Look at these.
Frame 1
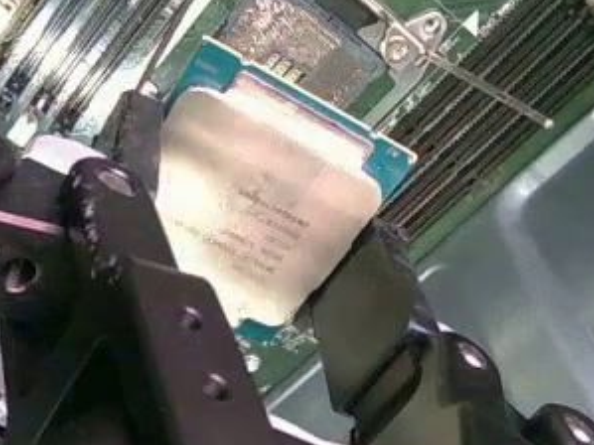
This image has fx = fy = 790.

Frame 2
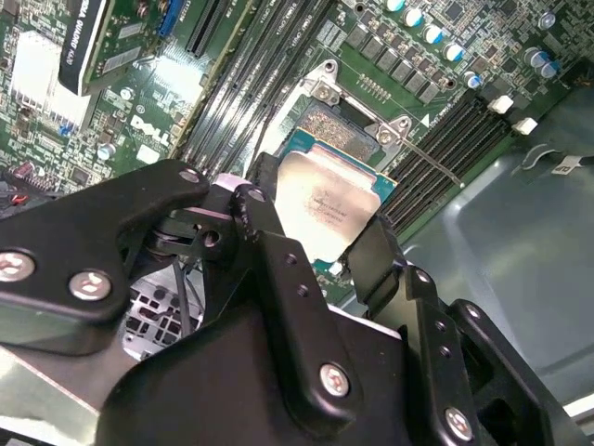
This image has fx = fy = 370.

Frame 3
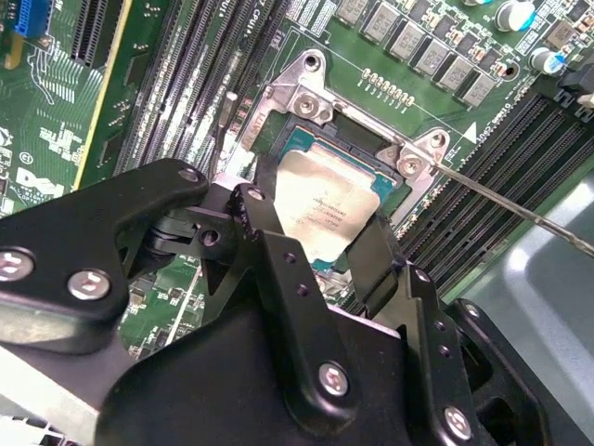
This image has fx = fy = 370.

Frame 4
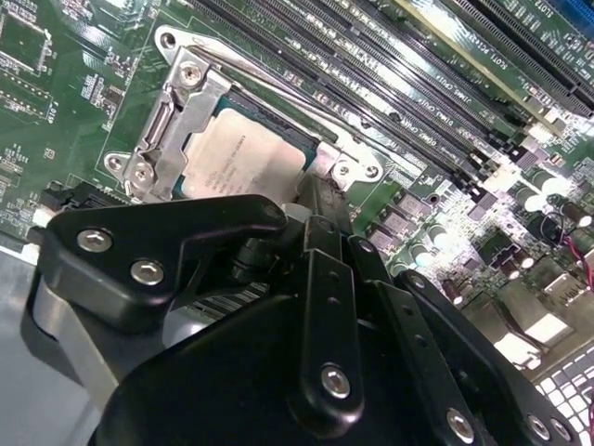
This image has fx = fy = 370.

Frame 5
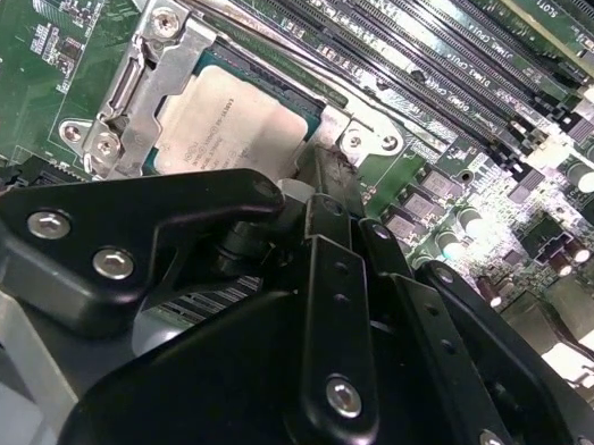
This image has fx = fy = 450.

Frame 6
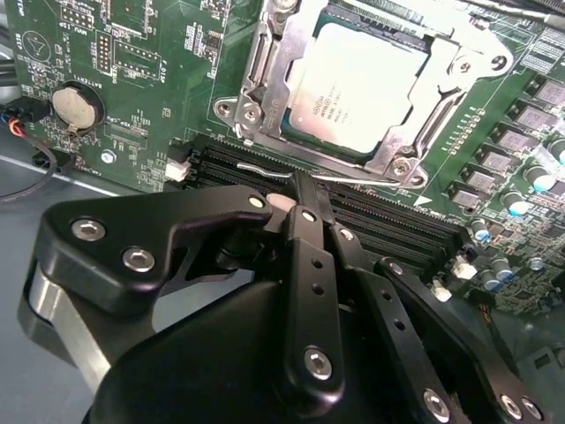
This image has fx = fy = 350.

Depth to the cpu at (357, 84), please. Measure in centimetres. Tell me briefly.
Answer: Roughly 13.4 cm from the viewpoint.
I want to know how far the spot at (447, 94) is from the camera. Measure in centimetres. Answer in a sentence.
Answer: It's 13.5 cm away.
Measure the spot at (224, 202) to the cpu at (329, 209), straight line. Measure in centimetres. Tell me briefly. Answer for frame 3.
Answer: Around 5.0 cm, point to point.
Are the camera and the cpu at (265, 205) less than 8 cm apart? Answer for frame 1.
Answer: No
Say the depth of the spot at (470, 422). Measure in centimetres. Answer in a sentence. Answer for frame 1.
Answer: The camera is 10.0 cm from the spot at (470, 422).
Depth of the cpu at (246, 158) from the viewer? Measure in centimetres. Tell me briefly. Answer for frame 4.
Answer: Estimated at 14.8 cm.
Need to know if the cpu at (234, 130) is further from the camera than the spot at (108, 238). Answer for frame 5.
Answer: Yes
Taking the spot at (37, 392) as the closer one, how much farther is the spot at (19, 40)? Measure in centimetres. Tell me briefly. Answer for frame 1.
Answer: Around 15.9 cm deeper.
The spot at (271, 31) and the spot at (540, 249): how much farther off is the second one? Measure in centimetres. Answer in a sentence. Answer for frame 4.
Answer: Depth difference is 4.6 cm.
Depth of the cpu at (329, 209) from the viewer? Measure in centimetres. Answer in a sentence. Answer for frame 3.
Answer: The depth is 14.8 cm.
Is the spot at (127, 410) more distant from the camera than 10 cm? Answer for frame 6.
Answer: No
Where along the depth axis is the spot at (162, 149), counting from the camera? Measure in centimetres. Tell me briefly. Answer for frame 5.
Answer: Close to 15.0 cm.
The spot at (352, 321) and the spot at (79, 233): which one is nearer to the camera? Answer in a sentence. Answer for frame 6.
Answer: That's the spot at (79, 233).
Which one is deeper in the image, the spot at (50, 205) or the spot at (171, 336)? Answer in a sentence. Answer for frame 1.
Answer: The more distant is the spot at (50, 205).
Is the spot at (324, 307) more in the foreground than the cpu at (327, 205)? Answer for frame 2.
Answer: Yes
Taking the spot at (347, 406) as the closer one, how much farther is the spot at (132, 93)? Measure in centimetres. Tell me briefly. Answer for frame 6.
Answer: Roughly 9.1 cm farther from the camera.
